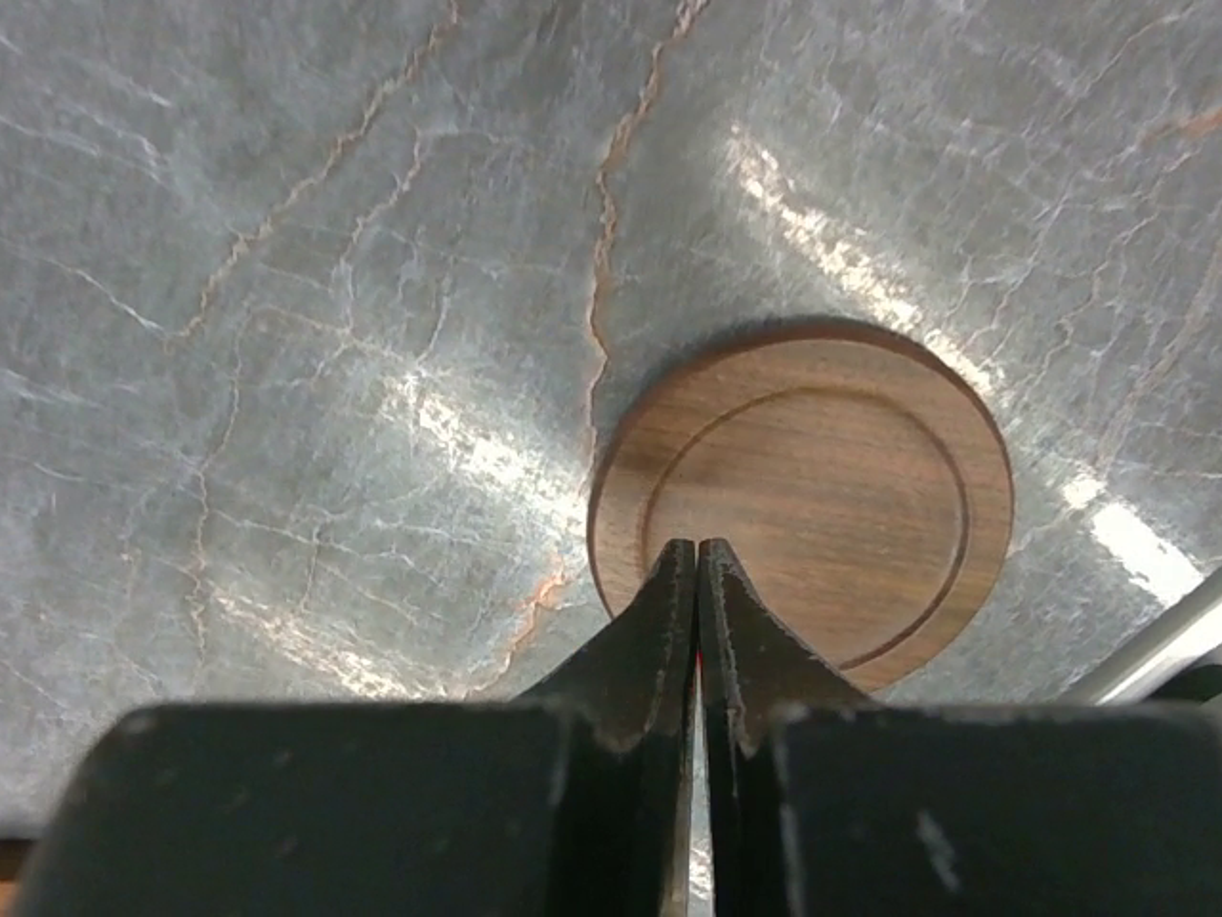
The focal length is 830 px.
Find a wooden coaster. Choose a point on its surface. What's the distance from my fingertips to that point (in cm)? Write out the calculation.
Where the fingertips would meet: at (699, 556), depth: about 14.9 cm
Wooden coaster: at (808, 449), depth: about 16.6 cm
Forward = object depth - fingertip depth = 16.6 - 14.9 = 1.7 cm
Right of the fingertips: about 2.2 cm
Down from the fingertips: about -1.9 cm
Distance = sqrt(forward^2 + right^2 + down^2) = sqrt(1.7^2 + 2.2^2 + (-1.9)^2) = 3.4 cm
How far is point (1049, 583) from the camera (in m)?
0.191
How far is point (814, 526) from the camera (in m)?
0.173
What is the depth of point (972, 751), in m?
0.033
